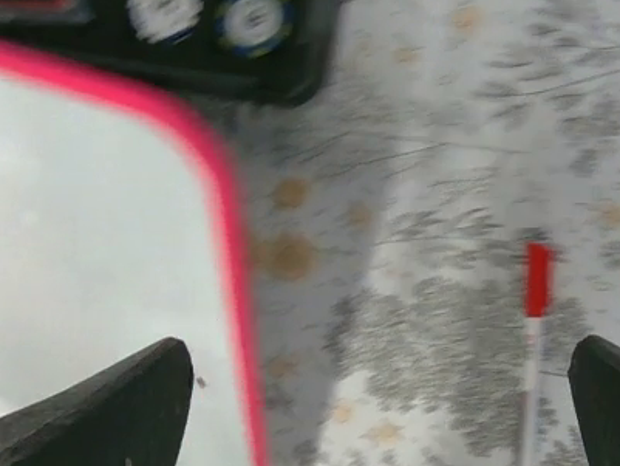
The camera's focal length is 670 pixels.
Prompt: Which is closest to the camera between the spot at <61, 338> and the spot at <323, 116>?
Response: spot at <61, 338>

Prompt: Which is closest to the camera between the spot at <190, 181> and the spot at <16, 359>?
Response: spot at <190, 181>

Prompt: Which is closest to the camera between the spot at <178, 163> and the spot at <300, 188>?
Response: spot at <178, 163>

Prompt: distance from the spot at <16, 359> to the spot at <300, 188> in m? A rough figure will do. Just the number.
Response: 0.18

